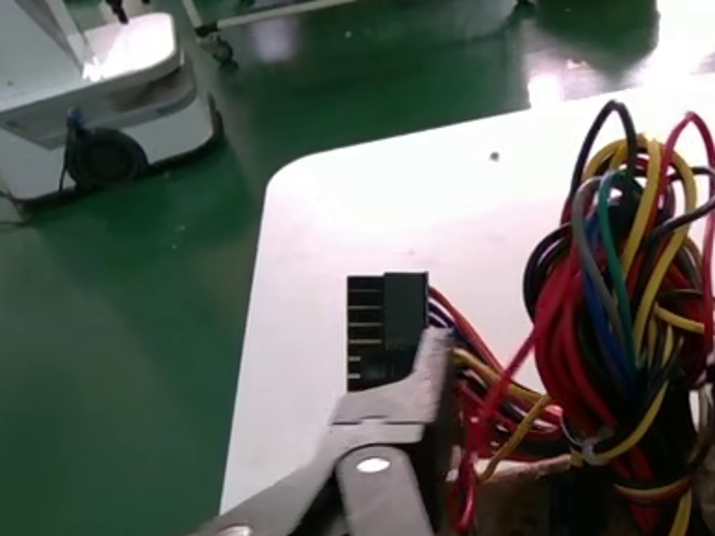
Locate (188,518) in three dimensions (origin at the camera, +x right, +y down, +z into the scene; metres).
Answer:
(-0.299, 0.457, 1.524)

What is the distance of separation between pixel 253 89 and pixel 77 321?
106.9cm

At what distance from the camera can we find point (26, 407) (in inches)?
74.40

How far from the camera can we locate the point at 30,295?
7.277 feet

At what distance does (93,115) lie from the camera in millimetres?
2381

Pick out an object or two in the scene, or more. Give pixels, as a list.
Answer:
- black plug (377, 318)

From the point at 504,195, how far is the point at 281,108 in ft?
6.580

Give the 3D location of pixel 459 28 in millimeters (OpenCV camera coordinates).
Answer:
(353, -799, 2781)

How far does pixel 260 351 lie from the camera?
0.663m

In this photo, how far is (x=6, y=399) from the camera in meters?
1.930

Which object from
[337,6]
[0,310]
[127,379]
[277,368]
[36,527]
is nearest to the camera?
[277,368]

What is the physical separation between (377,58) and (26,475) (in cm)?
167.4

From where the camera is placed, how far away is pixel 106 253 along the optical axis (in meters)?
2.282

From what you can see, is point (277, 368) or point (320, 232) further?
point (320, 232)

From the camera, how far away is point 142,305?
6.780ft

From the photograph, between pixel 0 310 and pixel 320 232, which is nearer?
pixel 320 232

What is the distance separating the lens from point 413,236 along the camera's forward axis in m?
0.724

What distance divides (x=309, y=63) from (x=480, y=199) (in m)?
2.224
